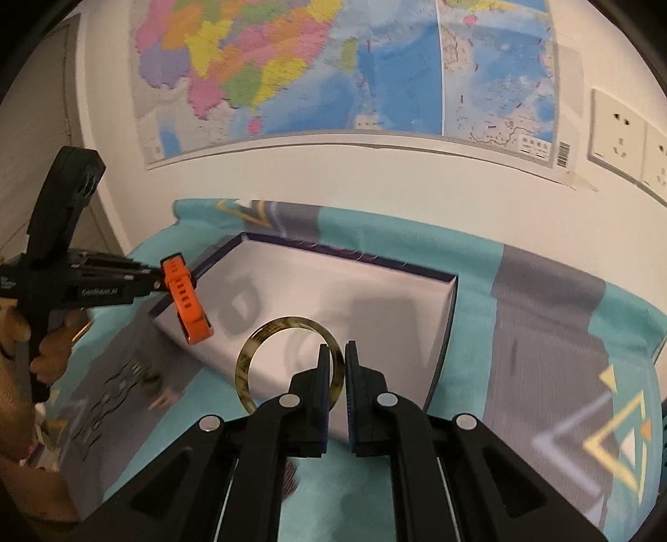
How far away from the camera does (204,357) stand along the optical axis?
0.225 m

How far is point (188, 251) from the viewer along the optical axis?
0.397 meters

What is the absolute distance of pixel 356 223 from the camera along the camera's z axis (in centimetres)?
33.8

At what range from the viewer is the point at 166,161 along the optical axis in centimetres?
49.0

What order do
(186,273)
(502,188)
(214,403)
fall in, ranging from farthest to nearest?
(502,188), (214,403), (186,273)

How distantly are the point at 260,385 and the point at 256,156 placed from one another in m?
0.348

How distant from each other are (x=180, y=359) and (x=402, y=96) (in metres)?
0.377

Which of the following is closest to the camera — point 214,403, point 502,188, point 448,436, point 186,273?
point 448,436

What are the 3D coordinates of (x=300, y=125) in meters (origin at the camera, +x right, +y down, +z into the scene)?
(-0.048, -0.226, 0.300)

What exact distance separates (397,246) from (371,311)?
11.1cm

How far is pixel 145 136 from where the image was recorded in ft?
1.541

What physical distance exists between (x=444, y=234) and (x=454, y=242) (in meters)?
0.017

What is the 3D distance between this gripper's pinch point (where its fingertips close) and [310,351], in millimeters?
102

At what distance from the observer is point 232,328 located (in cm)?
25.5

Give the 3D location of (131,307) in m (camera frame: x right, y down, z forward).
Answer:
(-0.309, 0.029, 0.296)

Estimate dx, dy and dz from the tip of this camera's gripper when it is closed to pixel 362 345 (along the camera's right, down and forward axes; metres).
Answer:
(0.024, 0.015, 0.098)

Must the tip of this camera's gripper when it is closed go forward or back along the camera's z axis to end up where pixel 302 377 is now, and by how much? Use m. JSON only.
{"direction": "back", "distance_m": 0.036}

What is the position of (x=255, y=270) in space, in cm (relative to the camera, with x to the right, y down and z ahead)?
(-10.6, -2.4, 32.8)

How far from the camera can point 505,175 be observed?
0.218m

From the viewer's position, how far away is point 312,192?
36.1cm

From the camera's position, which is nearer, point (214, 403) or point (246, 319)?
point (214, 403)

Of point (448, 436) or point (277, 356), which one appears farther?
point (277, 356)

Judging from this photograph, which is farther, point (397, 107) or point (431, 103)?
point (397, 107)

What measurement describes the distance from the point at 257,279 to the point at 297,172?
171 millimetres

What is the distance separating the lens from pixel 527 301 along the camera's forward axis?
0.258 m

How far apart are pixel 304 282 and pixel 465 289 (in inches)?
7.41

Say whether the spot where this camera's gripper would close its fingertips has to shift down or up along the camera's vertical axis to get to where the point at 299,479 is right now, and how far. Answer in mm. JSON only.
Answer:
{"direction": "down", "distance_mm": 99}
